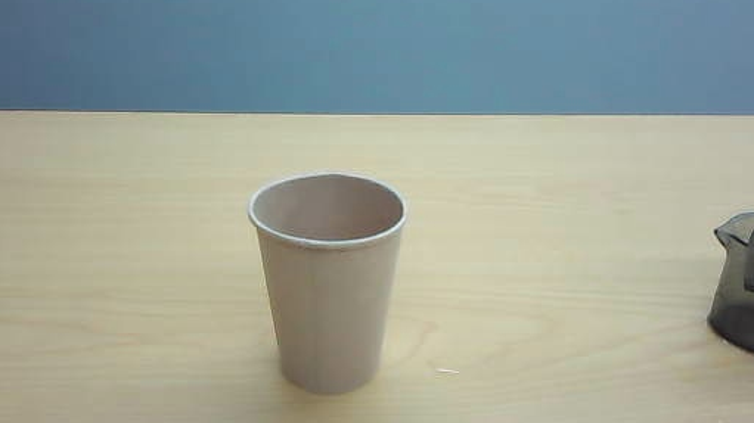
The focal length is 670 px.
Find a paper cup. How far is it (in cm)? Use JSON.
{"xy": [326, 280], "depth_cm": 29.6}
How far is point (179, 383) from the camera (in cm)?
34.3
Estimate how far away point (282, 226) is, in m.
0.334
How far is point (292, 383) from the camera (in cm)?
34.2
